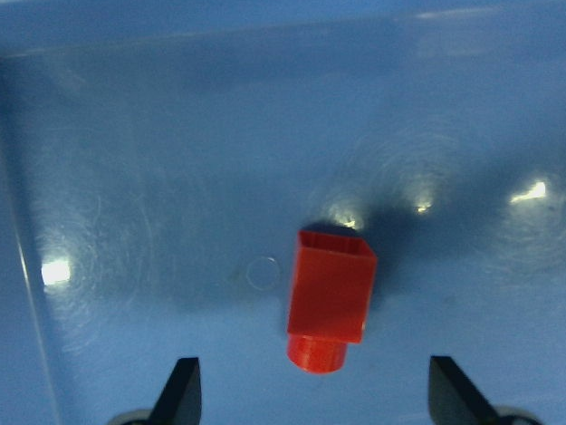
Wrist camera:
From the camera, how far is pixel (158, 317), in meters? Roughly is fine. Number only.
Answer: 0.20
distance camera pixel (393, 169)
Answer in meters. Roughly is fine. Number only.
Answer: 0.19
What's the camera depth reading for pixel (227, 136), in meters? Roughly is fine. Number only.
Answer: 0.19
